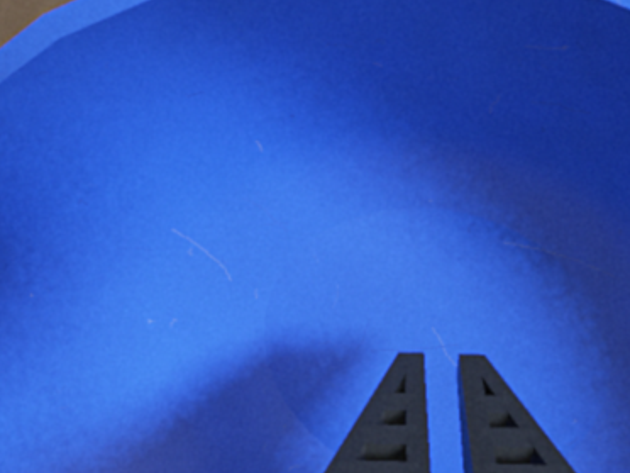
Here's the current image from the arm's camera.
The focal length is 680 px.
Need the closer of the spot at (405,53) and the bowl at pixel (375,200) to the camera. spot at (405,53)
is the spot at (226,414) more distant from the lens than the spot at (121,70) Yes
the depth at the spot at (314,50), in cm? 10.1
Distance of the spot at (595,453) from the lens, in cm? 15.1
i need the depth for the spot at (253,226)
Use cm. 14.8
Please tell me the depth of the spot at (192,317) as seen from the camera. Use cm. 16.1
